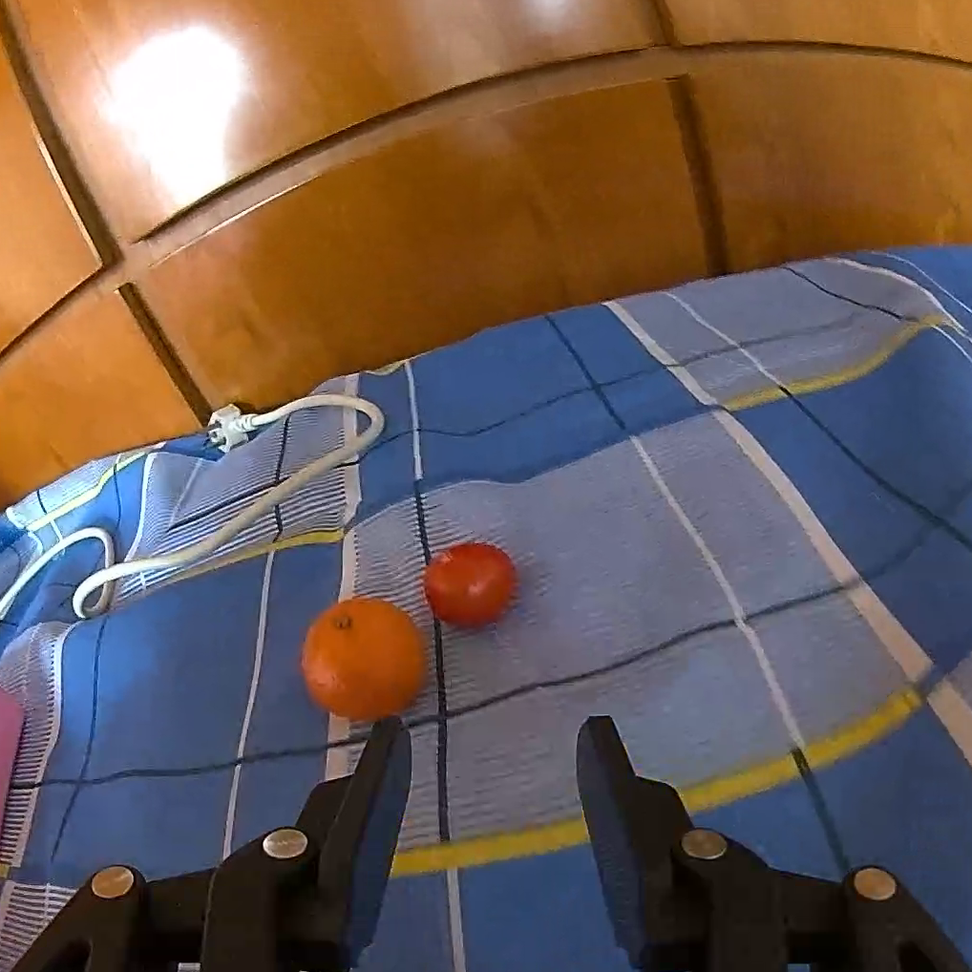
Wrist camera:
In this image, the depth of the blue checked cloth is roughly 15cm.
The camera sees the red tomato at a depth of 19cm.
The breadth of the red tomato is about 3cm.
